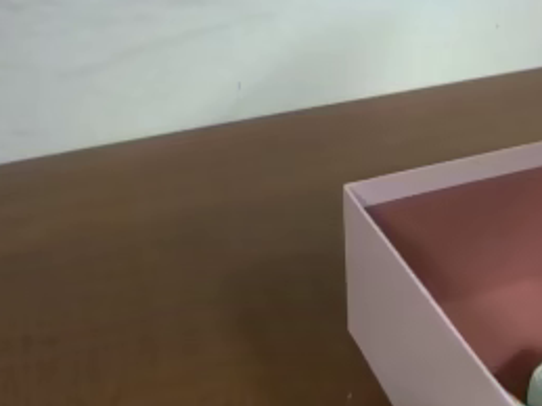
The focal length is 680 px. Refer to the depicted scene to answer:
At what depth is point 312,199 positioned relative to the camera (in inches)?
20.06

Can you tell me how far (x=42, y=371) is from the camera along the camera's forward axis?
0.378m

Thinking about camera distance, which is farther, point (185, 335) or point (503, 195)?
point (185, 335)

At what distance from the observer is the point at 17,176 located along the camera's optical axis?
1.935ft

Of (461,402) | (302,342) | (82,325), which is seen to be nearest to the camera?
(461,402)

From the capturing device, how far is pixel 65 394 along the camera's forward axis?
1.184 ft

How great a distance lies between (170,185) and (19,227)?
0.115 m

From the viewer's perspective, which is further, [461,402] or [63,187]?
[63,187]

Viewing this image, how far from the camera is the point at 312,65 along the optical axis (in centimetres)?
64.2

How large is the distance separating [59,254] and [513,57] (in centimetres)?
48.5

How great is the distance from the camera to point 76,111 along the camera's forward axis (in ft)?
1.998

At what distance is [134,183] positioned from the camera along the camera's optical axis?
0.559 m

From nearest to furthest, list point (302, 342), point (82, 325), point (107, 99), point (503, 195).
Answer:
point (503, 195), point (302, 342), point (82, 325), point (107, 99)

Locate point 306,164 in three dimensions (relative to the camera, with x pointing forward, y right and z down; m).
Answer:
(0.561, 0.030, -0.031)

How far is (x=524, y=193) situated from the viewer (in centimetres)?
35.4

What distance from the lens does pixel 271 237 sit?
18.58 inches

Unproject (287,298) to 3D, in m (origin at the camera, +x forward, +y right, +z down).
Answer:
(0.411, 0.011, 0.058)

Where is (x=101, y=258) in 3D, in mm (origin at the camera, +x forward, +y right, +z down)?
(470, -113, 38)

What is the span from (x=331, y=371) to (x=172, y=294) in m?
0.122

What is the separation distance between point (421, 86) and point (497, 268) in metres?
0.339

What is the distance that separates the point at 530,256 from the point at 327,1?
33.2 centimetres

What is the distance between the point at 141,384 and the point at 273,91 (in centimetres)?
35.4

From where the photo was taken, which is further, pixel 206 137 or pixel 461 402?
pixel 206 137
